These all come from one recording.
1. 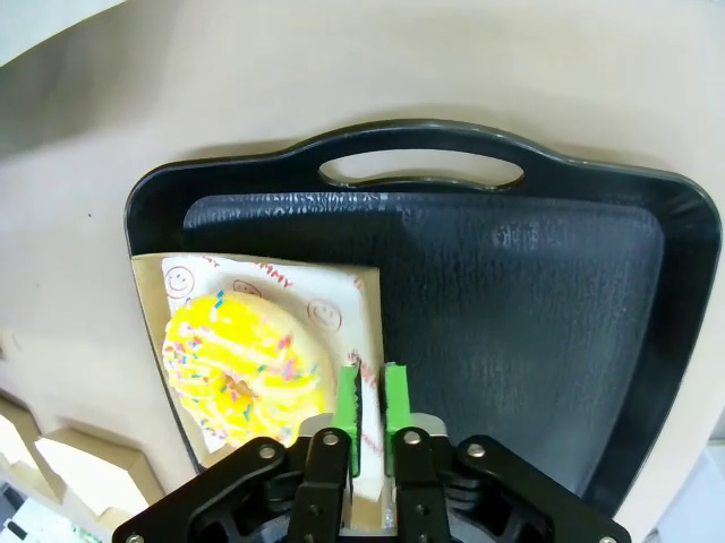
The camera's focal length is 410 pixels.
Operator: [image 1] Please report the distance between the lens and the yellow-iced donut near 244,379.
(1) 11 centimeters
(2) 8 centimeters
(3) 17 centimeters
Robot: 3
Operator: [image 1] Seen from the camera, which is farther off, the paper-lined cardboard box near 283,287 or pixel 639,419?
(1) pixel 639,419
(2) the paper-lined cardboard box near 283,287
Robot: 1
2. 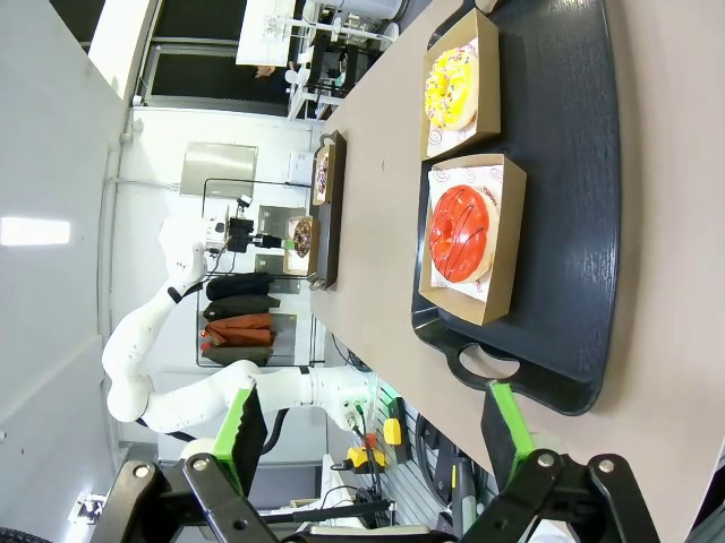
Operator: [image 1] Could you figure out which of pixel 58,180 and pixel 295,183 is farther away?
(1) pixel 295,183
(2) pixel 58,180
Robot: 2
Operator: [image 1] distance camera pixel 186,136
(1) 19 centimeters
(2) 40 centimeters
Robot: 1
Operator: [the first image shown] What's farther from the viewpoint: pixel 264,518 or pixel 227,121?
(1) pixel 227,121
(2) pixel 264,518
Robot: 1
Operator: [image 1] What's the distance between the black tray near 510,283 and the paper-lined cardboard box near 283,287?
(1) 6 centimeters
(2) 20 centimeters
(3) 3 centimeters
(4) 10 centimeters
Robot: 4
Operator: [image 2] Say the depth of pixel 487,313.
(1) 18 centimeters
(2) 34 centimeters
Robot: 2
